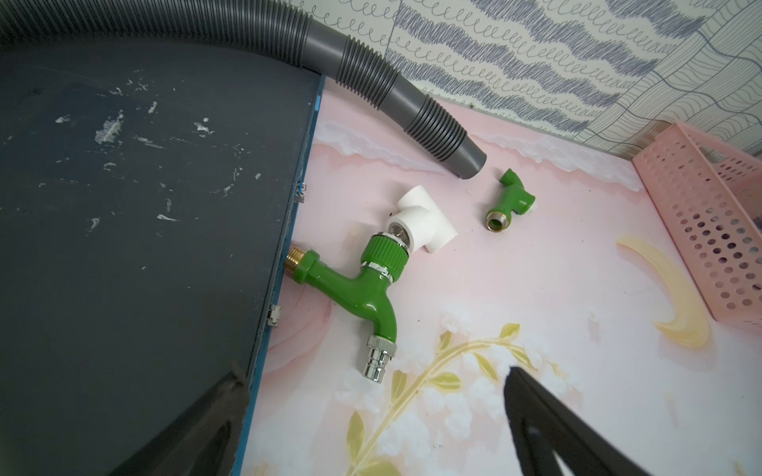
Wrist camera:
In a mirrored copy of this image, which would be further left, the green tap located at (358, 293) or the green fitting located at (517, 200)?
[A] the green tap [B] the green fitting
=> B
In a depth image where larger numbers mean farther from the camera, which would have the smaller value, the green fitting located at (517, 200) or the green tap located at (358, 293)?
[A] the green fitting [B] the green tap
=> B
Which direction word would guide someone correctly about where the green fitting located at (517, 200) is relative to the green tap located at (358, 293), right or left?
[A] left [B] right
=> B
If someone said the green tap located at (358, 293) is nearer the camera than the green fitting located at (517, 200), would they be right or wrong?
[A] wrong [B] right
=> B
